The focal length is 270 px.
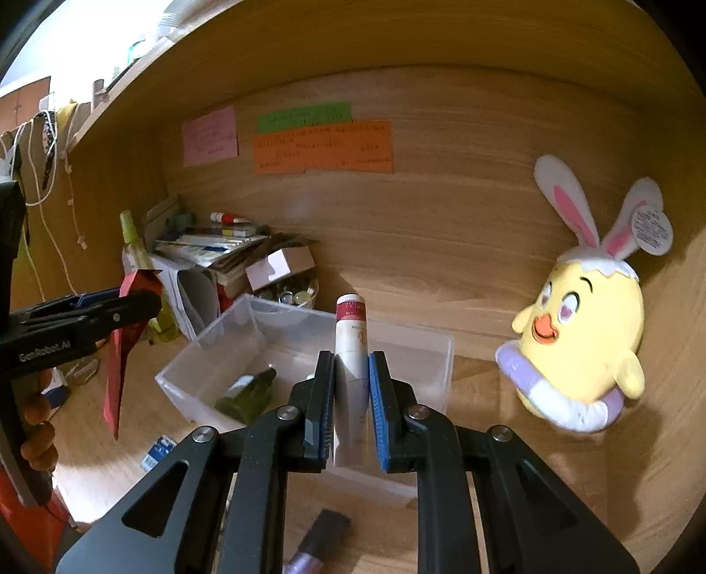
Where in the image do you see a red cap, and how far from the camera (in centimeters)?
[351, 311], 13.3 centimeters

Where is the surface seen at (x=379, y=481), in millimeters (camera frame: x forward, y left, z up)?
(143, -20, -120)

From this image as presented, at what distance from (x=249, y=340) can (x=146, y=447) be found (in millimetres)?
202

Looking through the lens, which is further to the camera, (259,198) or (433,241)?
(259,198)

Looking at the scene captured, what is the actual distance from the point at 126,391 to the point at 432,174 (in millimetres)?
503

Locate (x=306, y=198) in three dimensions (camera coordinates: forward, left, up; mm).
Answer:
(360, 57, 131)

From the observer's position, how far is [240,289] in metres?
0.377

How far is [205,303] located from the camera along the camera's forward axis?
0.350 meters

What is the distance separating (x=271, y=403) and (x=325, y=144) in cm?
31.9

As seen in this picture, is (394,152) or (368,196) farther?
(368,196)

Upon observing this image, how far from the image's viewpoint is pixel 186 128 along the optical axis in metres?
0.364

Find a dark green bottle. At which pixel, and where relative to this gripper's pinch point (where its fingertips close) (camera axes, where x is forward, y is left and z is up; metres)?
(247, 392), offset (0.114, 0.100, -0.062)

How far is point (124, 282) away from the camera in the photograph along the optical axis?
14.8 cm

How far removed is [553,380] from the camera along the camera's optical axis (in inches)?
7.04

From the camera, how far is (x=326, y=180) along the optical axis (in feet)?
1.102

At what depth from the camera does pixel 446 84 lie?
21.9cm

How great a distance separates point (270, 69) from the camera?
0.208 m

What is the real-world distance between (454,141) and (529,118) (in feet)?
0.317

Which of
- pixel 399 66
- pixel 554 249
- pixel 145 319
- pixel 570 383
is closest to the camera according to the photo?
pixel 145 319
